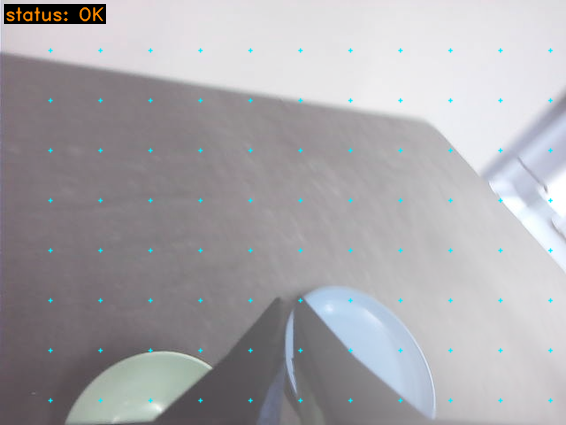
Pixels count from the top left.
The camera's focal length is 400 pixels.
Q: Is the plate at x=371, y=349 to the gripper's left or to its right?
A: right
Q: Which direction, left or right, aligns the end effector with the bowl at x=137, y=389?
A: left
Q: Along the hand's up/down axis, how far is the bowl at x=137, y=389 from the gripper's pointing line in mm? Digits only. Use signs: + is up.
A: -194
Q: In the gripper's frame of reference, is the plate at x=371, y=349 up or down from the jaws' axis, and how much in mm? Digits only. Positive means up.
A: -271
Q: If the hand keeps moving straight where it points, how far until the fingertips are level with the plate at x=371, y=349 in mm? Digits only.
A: 314
